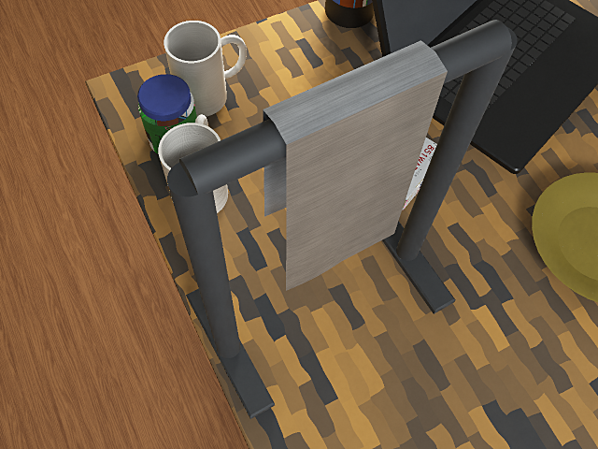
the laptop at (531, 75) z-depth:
90.2 cm.
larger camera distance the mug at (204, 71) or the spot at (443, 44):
The mug at (204, 71).
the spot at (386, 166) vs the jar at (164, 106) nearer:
The spot at (386, 166).
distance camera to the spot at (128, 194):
157.2 cm.
